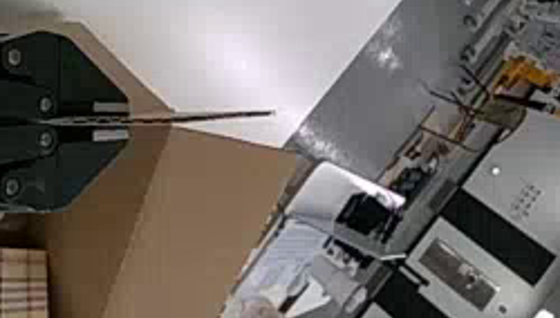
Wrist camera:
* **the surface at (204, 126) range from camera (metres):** 0.492
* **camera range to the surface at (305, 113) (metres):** 0.614
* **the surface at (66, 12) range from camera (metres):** 0.310
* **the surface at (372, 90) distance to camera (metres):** 3.193
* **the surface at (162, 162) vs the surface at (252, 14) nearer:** surface at (162, 162)
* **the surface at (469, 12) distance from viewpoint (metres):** 3.508
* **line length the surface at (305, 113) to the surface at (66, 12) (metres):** 0.349
